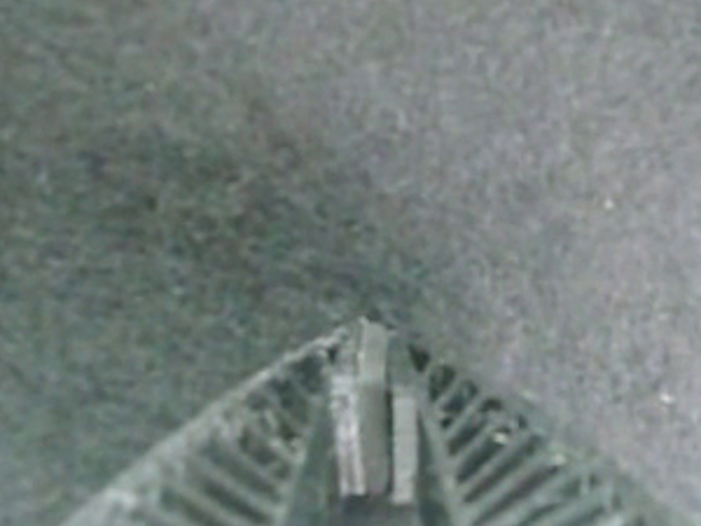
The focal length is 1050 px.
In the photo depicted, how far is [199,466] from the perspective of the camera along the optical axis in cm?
10.5

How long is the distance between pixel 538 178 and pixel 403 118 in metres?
0.025

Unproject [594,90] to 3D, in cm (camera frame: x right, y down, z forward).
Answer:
(4.1, -2.9, 17.2)

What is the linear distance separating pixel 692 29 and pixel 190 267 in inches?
3.62

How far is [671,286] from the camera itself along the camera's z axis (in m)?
0.171

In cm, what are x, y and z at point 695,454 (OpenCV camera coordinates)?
(5.6, 3.2, 17.0)

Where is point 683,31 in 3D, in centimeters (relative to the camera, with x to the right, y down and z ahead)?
(5.6, -3.9, 17.2)

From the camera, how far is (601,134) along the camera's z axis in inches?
6.75

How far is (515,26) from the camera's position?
0.561 ft

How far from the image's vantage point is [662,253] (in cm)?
17.1

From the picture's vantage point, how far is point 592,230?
171 millimetres

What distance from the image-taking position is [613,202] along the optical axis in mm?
171

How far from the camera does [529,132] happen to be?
171mm

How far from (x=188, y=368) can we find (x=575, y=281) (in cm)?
6.3

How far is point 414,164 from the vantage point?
0.165 meters

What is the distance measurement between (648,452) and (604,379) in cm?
1.4
